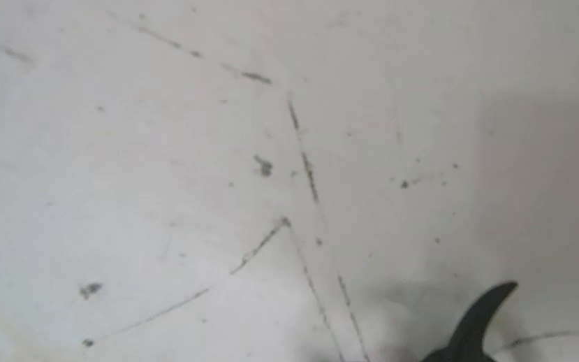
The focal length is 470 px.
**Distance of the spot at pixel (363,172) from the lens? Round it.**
Approximately 0.09 meters.

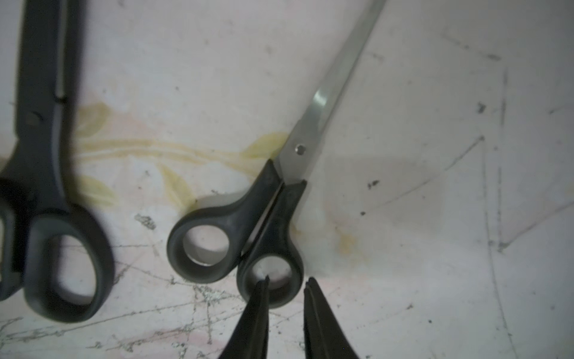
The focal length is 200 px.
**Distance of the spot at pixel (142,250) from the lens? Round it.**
Approximately 0.10 meters.

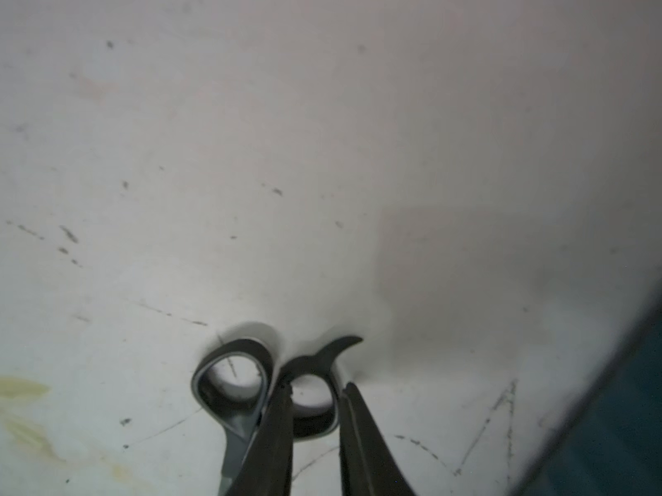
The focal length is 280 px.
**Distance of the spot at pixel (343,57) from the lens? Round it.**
Approximately 0.07 meters.

